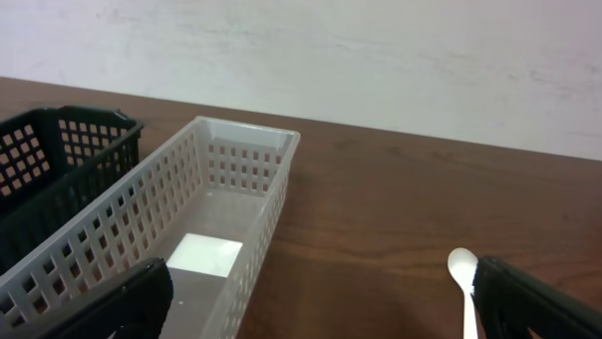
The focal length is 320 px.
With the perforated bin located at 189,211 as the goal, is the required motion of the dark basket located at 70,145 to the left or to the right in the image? Right
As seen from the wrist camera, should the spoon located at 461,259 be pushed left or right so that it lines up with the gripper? Left
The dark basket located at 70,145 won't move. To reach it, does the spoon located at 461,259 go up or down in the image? Up
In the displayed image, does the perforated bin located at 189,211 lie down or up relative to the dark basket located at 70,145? Down
